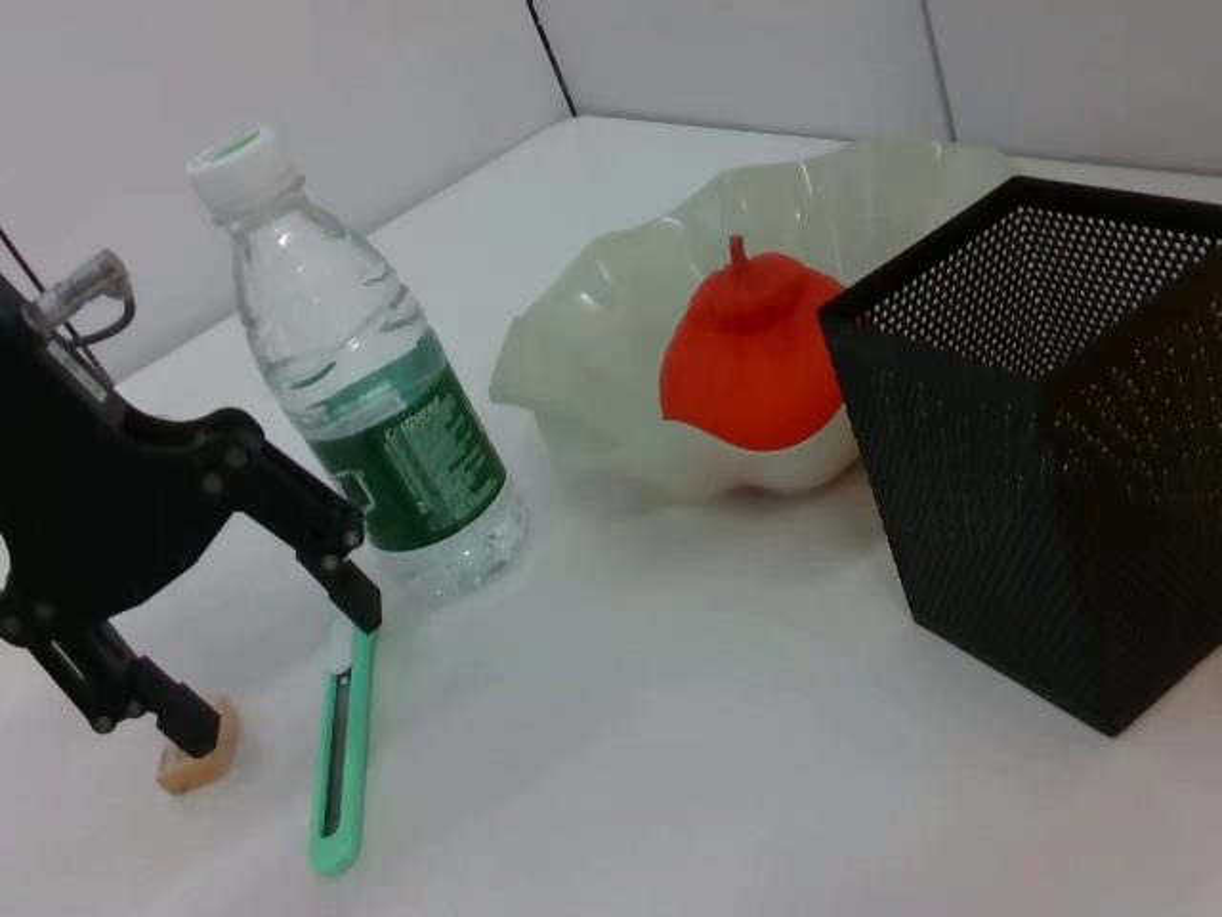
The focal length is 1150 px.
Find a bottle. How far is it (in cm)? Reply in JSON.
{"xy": [346, 348], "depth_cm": 38.6}
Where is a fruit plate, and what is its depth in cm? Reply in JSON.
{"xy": [579, 362], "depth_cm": 49.3}
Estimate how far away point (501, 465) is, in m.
0.444
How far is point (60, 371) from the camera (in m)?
0.310
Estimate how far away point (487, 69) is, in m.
0.871
